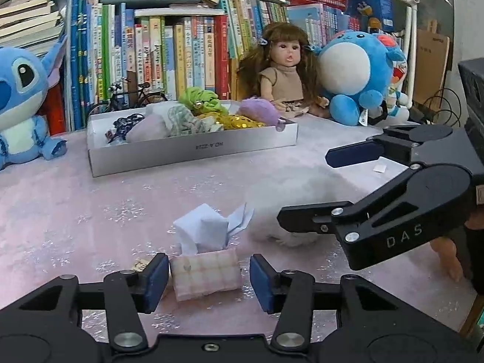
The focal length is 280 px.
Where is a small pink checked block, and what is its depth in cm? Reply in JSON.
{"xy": [201, 274], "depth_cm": 15.6}
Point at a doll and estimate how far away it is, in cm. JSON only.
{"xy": [279, 72], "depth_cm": 55.1}
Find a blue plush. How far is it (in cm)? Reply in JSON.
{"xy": [6, 87], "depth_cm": 27.4}
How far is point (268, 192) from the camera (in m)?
0.201
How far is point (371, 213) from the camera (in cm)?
13.5
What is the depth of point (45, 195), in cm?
26.7
